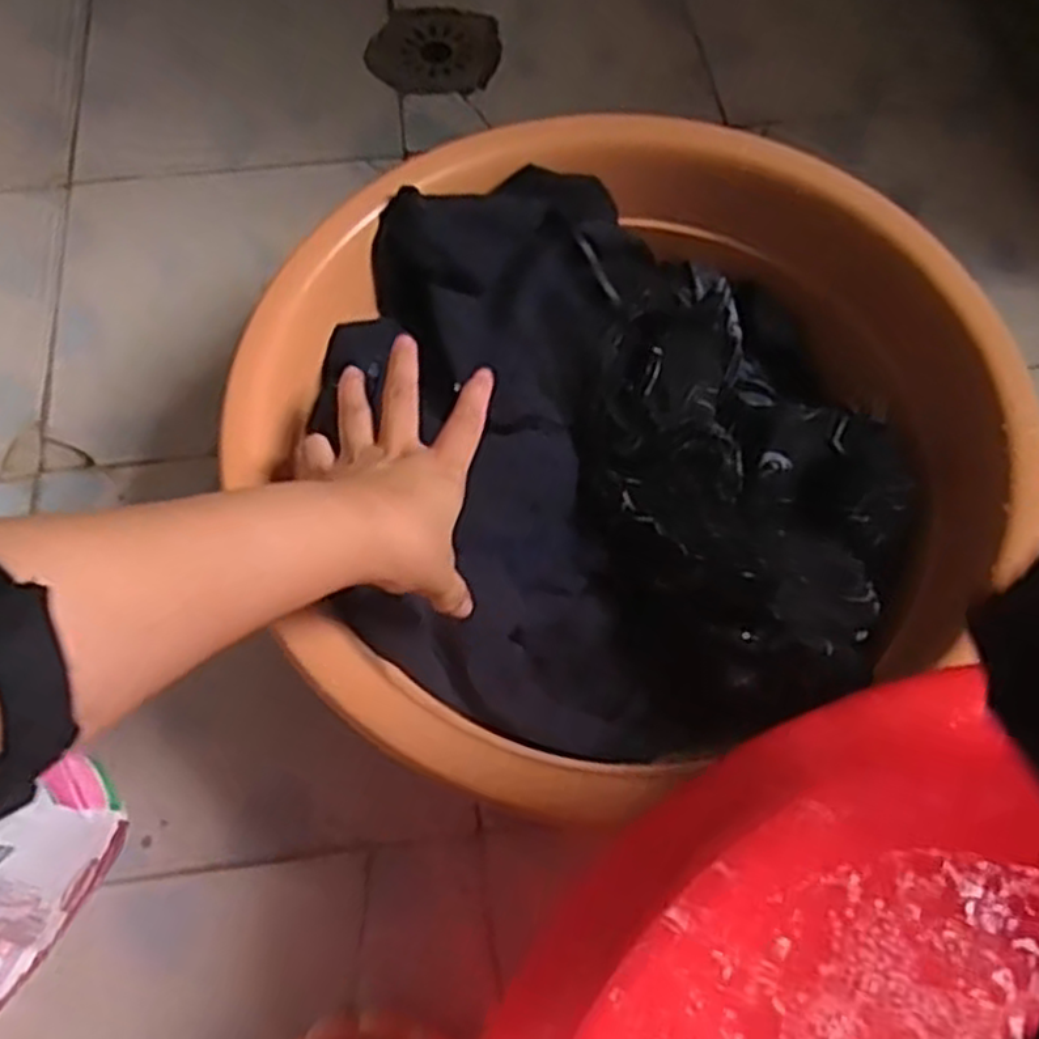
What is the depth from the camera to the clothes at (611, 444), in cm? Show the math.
Edges: (314, 432), (897, 432)
Real size across the view ≈ 37.4 cm
Size in pixels = 897 − 314 = 583 px
Focal length ≈ 930 px
Distance from the camera = focal length × real size / size in pixels = 930 × 37.4 / 583 = 59.7 cm
